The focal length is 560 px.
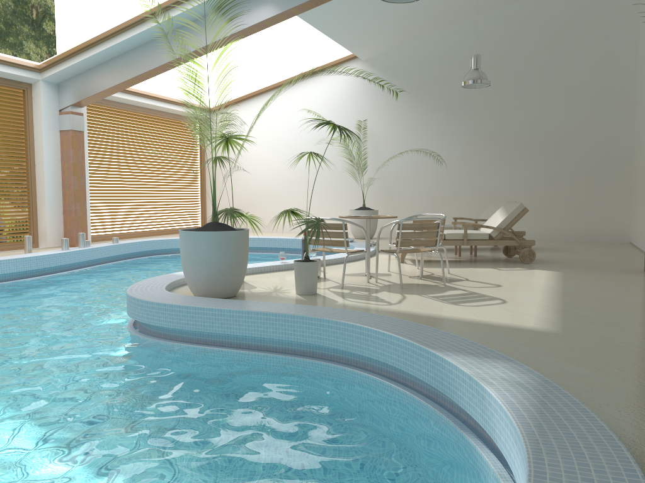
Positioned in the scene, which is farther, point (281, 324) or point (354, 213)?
point (354, 213)

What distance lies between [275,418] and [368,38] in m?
10.2

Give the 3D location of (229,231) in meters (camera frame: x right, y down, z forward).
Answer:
(-0.84, -0.09, 5.08)

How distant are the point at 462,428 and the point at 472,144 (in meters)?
10.3

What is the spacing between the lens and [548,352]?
11.3ft

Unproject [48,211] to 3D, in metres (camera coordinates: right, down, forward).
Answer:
(-5.06, -0.55, 10.32)

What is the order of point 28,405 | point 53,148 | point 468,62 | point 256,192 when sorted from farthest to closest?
point 256,192 > point 468,62 > point 53,148 > point 28,405

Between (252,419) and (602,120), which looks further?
(602,120)

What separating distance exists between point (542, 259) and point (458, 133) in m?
4.85

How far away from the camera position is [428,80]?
12624 millimetres

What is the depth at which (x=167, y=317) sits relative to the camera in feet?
15.2

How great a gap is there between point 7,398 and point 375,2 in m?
8.97

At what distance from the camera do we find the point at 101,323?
537 cm

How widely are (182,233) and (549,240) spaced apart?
9099 millimetres

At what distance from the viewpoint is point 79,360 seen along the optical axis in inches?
164

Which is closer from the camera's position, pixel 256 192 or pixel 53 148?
pixel 53 148

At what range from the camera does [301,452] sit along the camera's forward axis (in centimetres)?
266

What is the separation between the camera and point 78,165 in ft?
34.6

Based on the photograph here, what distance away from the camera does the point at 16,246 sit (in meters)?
9.97

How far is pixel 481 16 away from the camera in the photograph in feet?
39.3

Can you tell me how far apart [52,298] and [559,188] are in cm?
979

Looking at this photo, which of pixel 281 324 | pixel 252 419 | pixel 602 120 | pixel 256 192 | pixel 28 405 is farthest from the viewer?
pixel 256 192

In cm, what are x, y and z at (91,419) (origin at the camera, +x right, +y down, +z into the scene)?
(-127, 98, 306)
